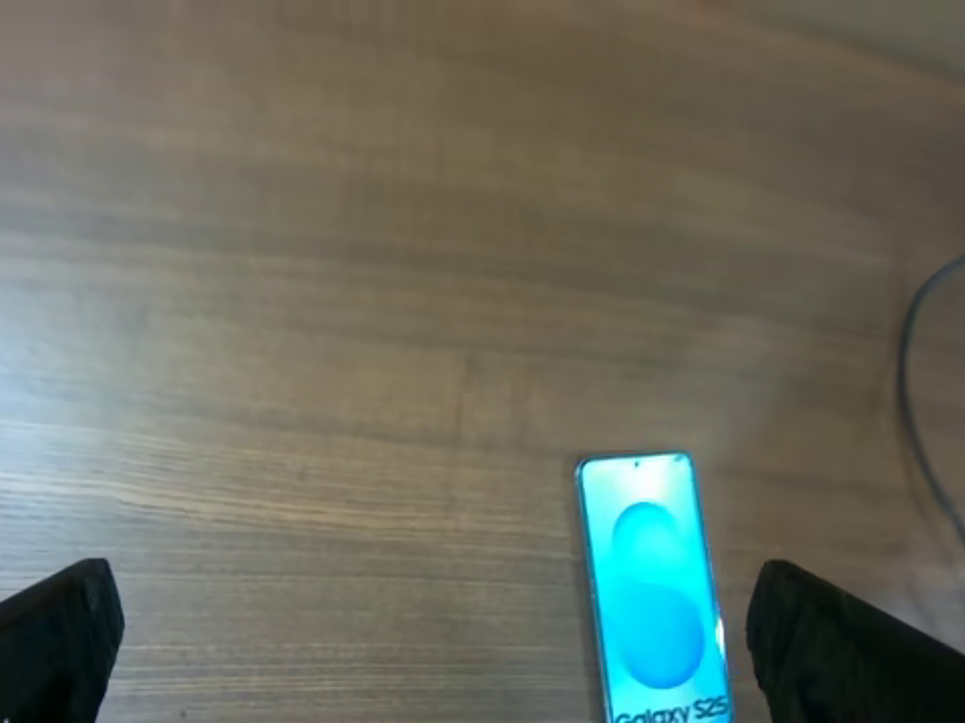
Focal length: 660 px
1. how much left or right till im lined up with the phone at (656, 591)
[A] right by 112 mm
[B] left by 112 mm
A
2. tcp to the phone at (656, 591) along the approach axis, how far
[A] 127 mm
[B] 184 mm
B
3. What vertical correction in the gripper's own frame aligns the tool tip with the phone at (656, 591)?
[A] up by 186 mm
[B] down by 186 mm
B
